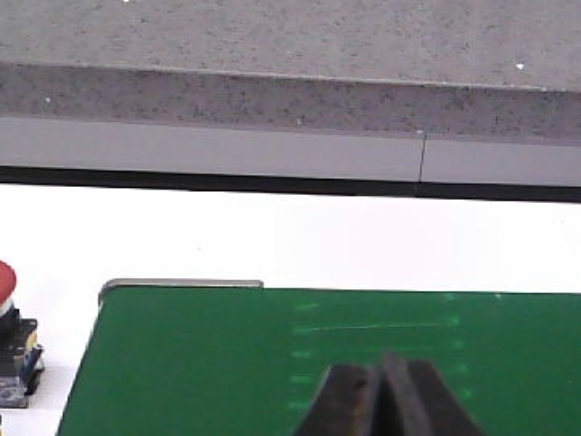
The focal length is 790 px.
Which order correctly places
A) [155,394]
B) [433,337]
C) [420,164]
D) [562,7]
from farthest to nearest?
[562,7]
[420,164]
[433,337]
[155,394]

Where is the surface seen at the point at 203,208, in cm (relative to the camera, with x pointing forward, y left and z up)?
(57.5, 6.1, 0.7)

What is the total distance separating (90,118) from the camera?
1.856 feet

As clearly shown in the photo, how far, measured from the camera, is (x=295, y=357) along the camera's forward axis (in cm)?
36.4

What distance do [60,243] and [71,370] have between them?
11.5 centimetres

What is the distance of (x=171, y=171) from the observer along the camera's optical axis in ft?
1.953

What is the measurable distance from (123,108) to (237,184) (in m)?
0.096

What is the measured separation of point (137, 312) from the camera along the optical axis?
389 mm

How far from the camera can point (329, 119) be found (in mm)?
552

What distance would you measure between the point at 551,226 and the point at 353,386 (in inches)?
19.46

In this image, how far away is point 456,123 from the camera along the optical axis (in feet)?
1.794

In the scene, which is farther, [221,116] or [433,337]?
[221,116]

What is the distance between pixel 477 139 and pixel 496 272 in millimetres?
101

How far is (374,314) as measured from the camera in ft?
1.267

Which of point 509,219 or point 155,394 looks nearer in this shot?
point 155,394

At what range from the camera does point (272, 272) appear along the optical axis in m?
0.518

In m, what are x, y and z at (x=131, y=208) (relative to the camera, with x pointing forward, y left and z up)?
(0.575, 0.111, 0.007)

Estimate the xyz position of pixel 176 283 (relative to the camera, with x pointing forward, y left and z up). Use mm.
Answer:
(404, 57, -33)

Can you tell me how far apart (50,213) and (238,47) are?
17.3cm

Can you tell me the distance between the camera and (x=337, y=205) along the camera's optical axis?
0.578 meters

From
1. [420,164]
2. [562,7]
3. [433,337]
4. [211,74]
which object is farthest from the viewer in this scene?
[562,7]

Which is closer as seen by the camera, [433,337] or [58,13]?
[433,337]

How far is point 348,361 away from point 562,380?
0.098 metres
